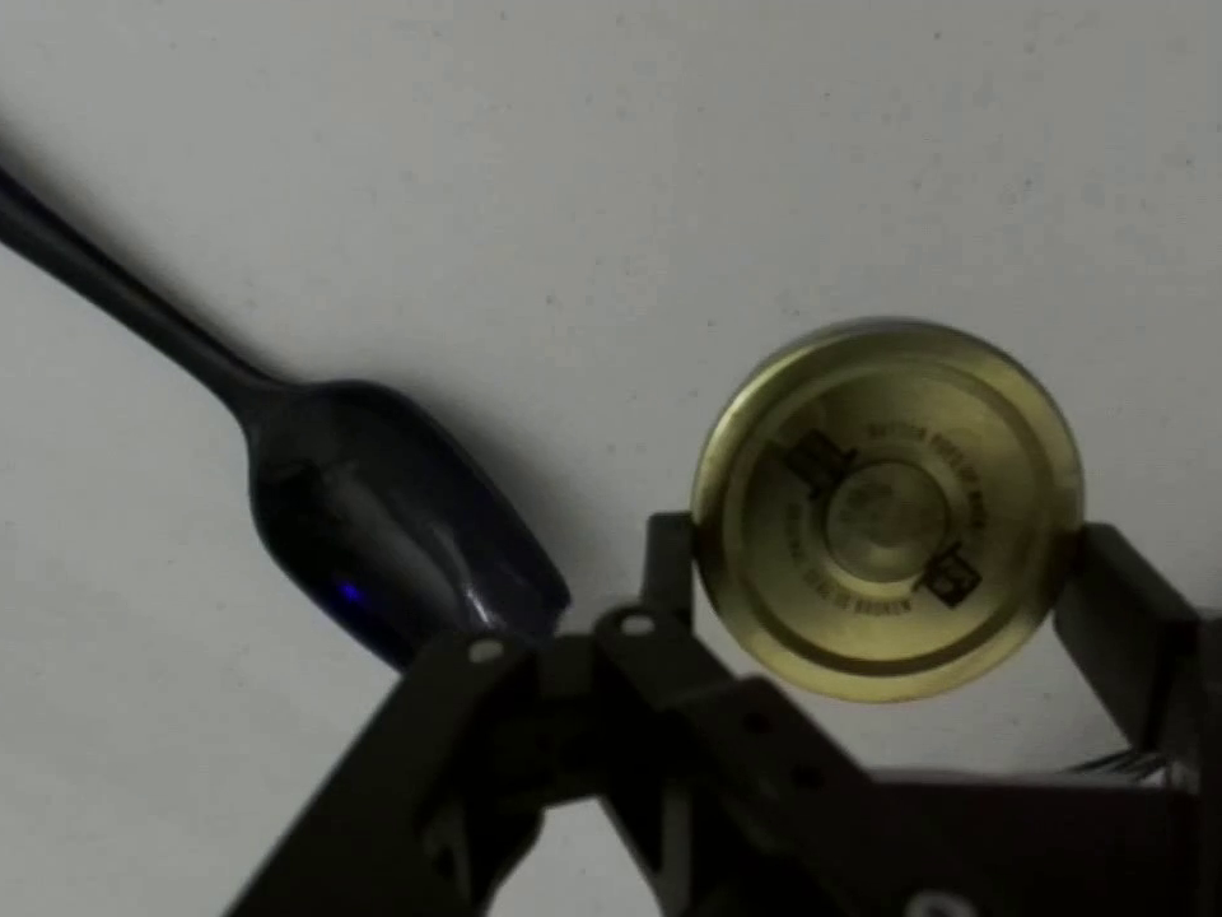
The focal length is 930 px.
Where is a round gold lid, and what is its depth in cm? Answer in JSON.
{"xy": [885, 511], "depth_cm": 15.5}
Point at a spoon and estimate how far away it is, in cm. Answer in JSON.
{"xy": [392, 530], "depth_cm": 21.5}
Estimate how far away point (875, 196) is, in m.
0.212
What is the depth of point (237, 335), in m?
0.221
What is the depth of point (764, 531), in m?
0.157
